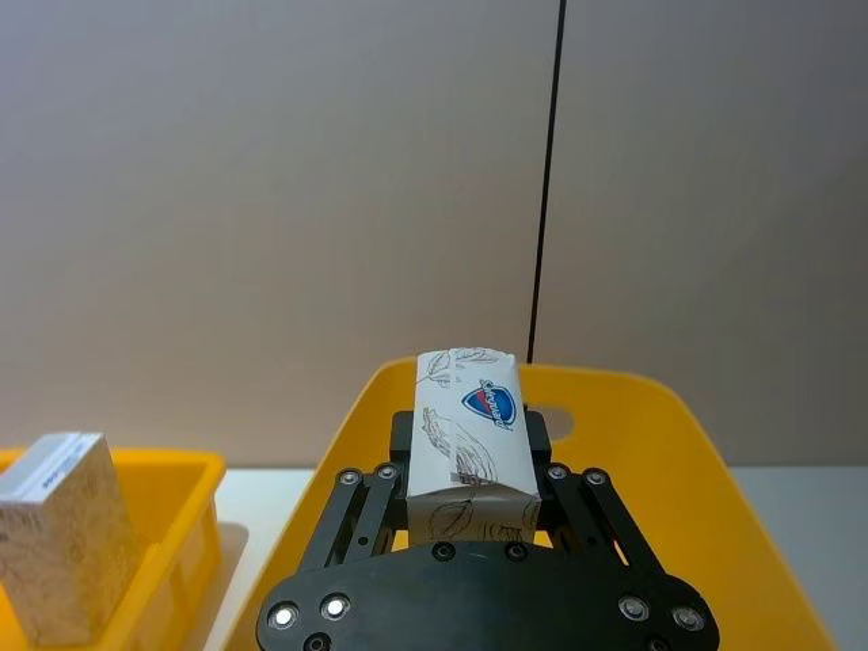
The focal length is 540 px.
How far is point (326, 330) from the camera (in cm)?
40.9
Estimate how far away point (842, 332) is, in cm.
42.1
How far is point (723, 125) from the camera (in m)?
0.357
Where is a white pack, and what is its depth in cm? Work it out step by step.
Position in the image: (474, 427)
Edge pixels: (410, 447), (530, 442)
Apparent size = √((530 − 410)² + (447 − 442)²) = 120 px
True size ≈ 3.4 cm
Distance = focal length × true size / apparent size = 540 × 3.4 / 120 = 15.3 cm
